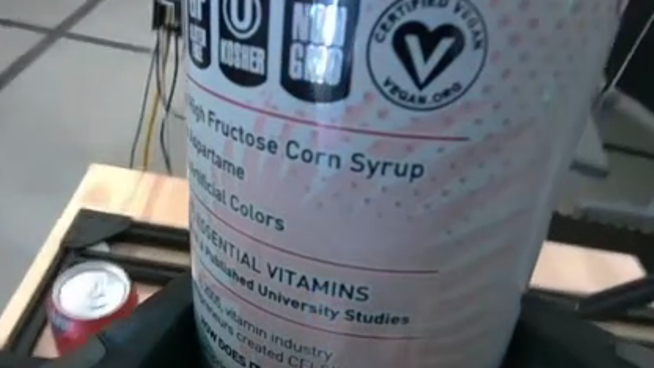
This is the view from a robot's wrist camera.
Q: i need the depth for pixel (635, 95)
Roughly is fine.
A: About 3.3 meters
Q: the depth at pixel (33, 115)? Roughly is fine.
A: About 2.0 meters
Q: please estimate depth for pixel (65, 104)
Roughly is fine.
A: About 2.1 meters
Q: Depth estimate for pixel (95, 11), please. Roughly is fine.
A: About 2.8 meters
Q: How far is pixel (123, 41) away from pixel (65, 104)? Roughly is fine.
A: About 0.7 meters
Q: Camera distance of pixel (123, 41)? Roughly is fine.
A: About 2.6 meters
